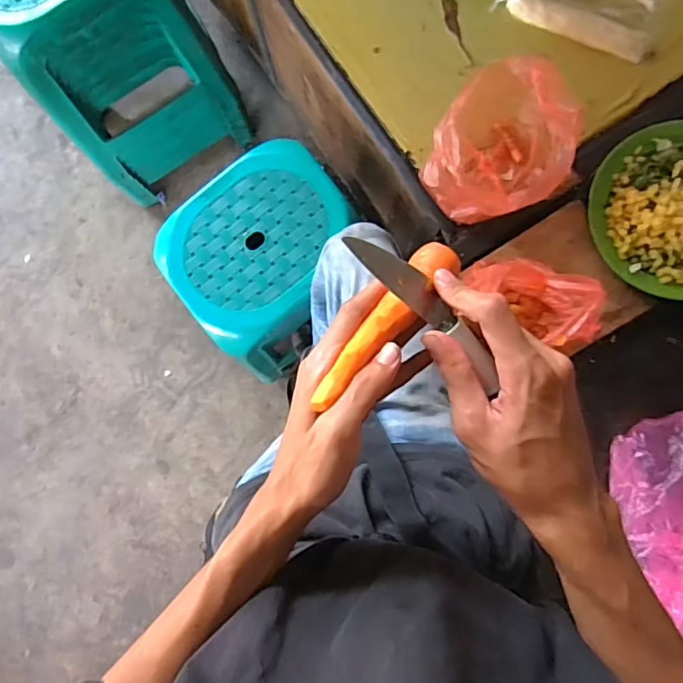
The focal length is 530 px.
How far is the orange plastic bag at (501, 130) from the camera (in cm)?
64.3
